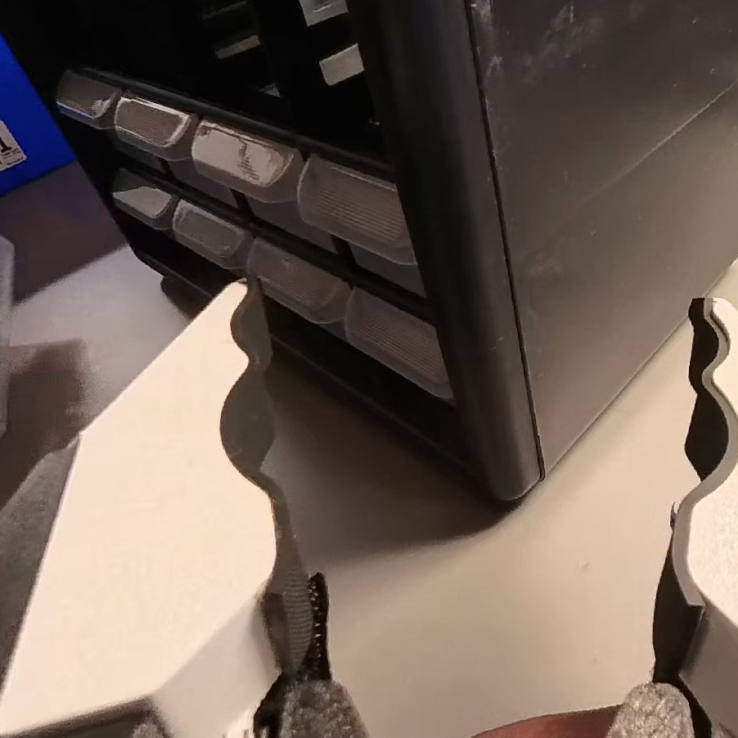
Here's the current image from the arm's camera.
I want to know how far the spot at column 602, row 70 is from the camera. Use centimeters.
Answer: About 14.1 cm.
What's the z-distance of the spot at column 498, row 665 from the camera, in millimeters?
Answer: About 177 mm.
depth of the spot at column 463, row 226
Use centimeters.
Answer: About 13.5 cm.
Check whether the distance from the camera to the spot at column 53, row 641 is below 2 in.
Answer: No.
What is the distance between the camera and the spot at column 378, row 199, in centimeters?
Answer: About 16.2 cm.
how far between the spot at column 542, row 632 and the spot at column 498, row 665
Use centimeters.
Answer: About 1.5 cm.
